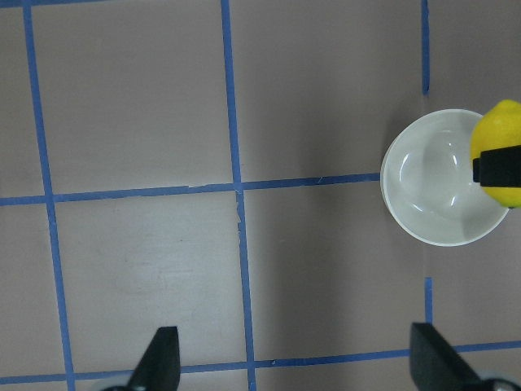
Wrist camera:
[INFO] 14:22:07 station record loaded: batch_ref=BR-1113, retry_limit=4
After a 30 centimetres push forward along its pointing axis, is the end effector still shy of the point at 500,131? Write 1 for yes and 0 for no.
0
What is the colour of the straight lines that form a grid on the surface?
Dark blue
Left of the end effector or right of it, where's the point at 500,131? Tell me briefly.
Right.
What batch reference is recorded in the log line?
BR-1113
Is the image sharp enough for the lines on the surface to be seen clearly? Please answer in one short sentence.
Yes, the lines on the surface are clearly visible.
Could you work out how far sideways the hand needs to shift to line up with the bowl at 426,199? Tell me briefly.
Something like 19.8 centimetres right.
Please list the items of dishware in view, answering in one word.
Bowl
